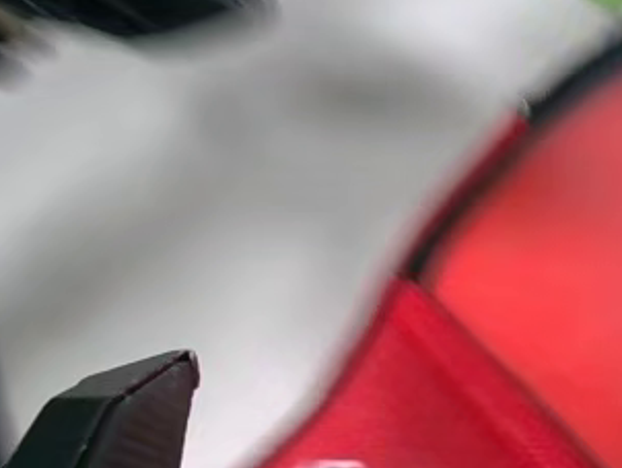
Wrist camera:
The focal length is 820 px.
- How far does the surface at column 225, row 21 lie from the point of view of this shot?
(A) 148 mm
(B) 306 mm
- (A) 148 mm
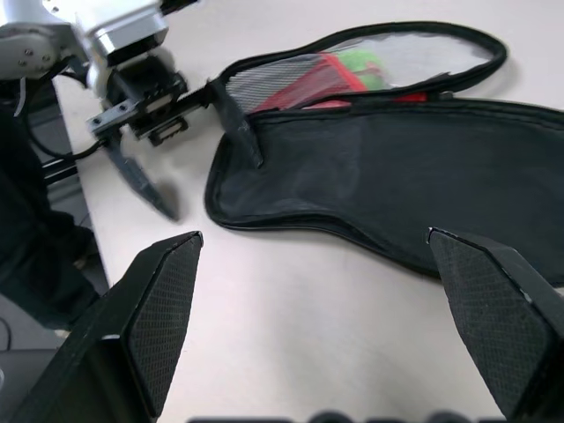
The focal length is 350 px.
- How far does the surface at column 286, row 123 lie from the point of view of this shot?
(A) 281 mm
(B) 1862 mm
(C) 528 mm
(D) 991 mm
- (A) 281 mm
